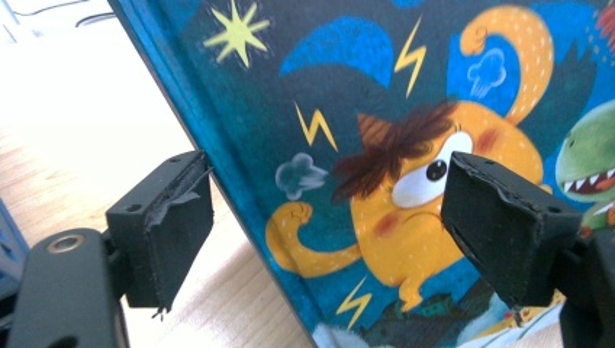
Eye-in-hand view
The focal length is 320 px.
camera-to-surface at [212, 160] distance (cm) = 10
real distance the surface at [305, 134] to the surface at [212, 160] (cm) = 3
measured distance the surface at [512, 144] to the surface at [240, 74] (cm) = 11
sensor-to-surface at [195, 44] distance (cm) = 9
